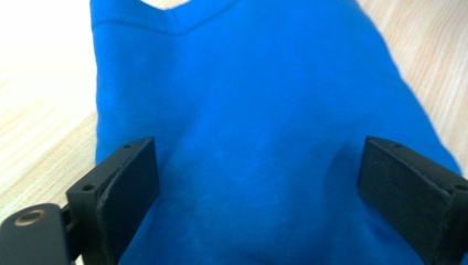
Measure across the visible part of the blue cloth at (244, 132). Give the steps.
True size ≈ 13.4 cm
Opposite edges: (97, 132), (434, 132)
Size in the image = 434 − 97 = 337 px
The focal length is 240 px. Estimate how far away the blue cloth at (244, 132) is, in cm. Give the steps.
Distance = focal length × true size / size in the image = 240 × 13.4 / 337 = 9.5 cm
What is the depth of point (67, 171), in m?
0.11
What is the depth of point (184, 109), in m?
0.10
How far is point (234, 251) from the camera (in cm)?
8.2
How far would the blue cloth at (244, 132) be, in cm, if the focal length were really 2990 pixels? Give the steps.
Distance = focal length × true size / size in the image = 2990 × 13.4 / 337 = 118.9 cm
